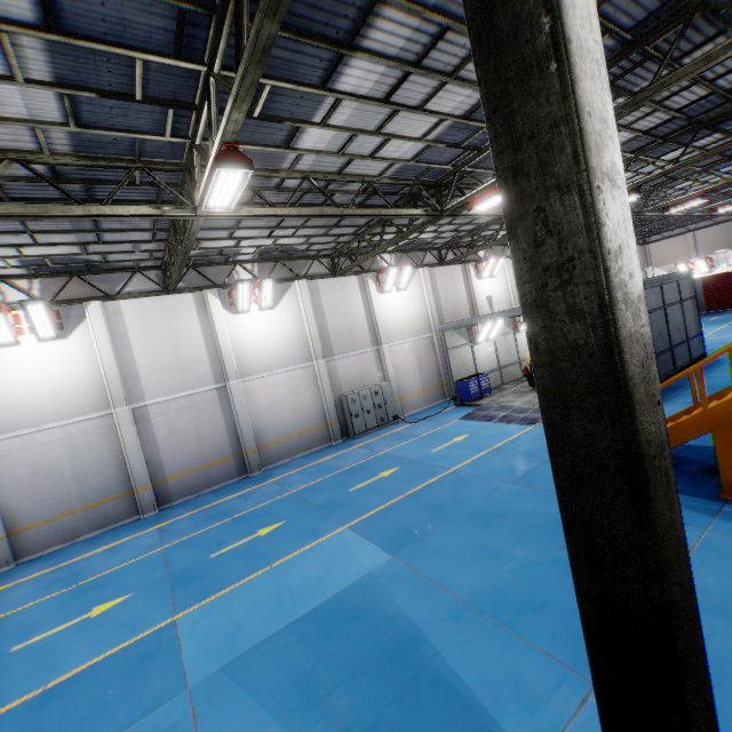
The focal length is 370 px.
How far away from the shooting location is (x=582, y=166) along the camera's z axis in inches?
63.2

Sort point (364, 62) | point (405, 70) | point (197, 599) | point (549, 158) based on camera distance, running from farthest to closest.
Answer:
point (197, 599) > point (405, 70) > point (364, 62) > point (549, 158)

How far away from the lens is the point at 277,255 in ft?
54.4

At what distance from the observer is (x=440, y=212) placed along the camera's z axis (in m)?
12.0

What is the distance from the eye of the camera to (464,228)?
19.2 meters

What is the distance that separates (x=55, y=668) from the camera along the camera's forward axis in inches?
260

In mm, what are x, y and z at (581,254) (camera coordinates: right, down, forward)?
(978, -506, 1660)

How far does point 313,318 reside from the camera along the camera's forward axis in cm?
1744

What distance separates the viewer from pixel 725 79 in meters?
9.62

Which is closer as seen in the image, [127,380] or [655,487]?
[655,487]

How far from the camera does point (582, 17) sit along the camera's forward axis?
166 centimetres

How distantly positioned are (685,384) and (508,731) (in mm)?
16015

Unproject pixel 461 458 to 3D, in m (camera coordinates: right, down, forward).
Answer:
(3.22, 3.11, 12.34)

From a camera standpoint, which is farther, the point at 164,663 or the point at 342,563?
the point at 342,563

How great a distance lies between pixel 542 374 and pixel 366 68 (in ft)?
22.8

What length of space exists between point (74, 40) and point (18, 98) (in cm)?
164

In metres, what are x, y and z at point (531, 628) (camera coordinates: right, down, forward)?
(2.38, 3.78, 5.27)

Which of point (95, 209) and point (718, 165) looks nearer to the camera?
point (95, 209)

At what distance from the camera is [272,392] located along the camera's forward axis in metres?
16.4

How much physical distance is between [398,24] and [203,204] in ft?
14.2

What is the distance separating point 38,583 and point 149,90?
12.5 meters

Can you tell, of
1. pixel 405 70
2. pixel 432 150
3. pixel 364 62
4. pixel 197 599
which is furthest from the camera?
pixel 432 150

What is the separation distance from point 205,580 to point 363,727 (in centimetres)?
541
